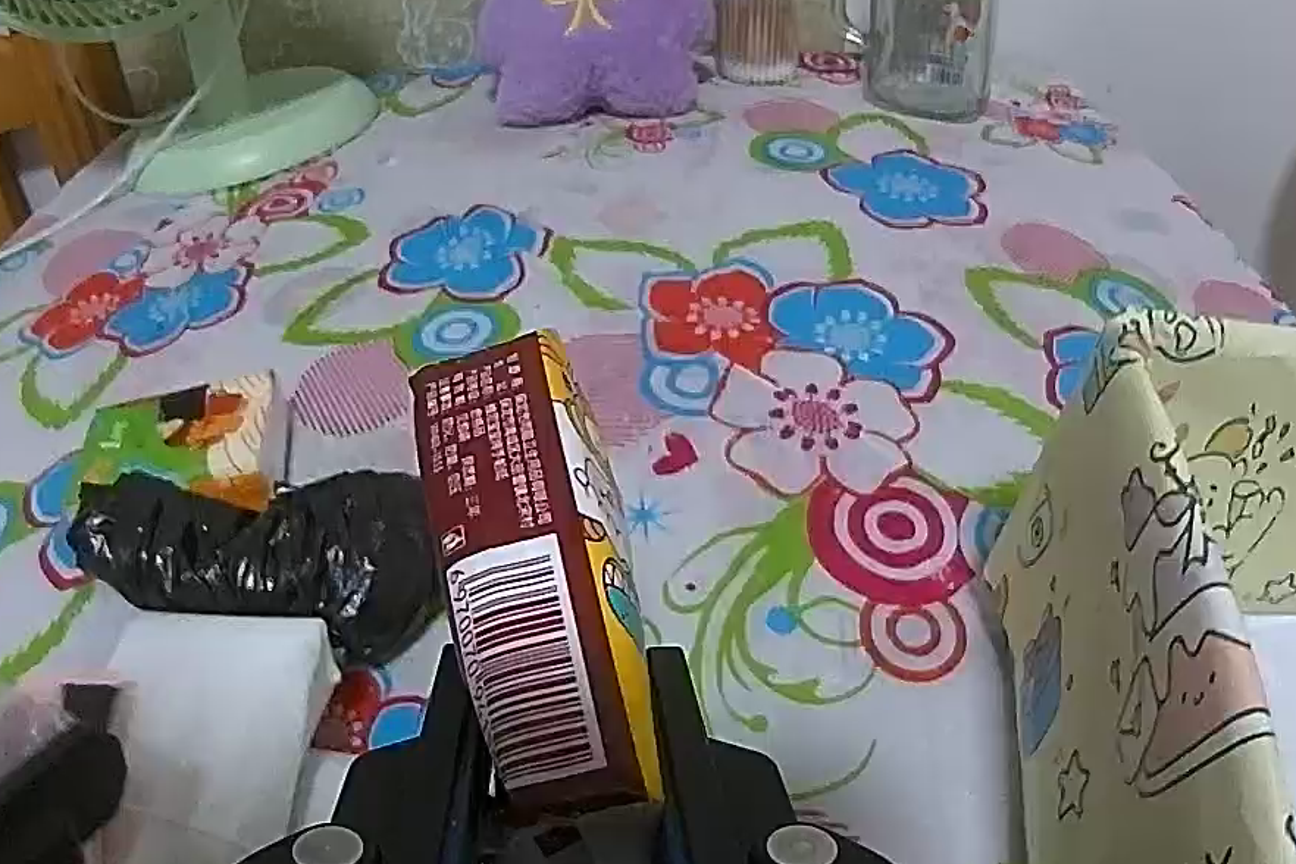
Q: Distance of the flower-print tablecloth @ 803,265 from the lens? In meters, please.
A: Approximately 0.367 m
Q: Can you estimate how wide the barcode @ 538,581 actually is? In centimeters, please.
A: Approximately 1.3 cm
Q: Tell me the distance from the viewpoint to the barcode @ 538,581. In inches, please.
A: Approximately 4.0 in
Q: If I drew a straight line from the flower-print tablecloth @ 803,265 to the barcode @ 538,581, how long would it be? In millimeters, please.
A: Approximately 298 mm
